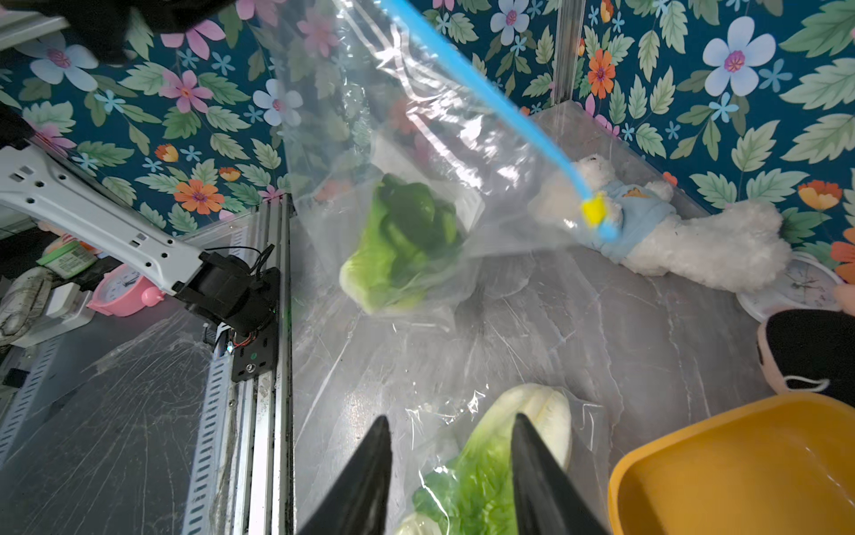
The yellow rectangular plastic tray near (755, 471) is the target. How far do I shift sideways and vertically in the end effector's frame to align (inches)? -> right: 12.5 and down: 9.0
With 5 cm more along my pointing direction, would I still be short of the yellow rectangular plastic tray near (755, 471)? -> Yes
